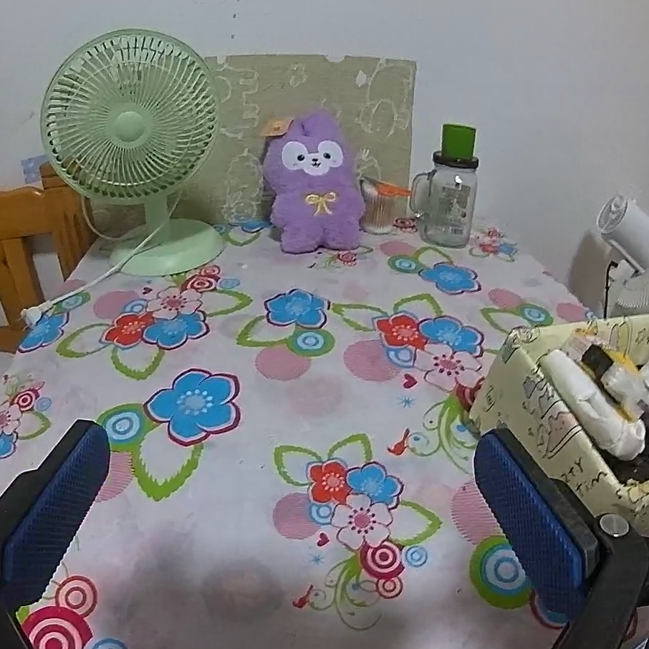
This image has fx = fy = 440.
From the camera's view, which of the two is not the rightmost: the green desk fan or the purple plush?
the green desk fan
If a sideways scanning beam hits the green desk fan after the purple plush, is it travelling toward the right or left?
left
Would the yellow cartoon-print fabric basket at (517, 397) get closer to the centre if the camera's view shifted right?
yes
